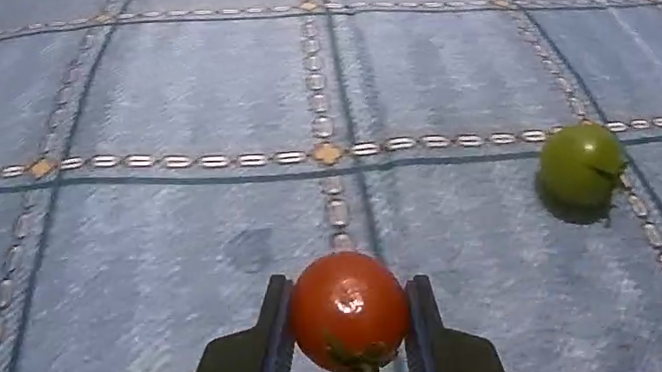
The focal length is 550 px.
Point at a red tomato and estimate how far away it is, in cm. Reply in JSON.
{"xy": [348, 310], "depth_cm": 10.6}
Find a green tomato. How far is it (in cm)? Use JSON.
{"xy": [583, 163], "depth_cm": 19.0}
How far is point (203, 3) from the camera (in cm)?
32.2
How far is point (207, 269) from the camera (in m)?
0.18
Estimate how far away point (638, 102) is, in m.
0.26
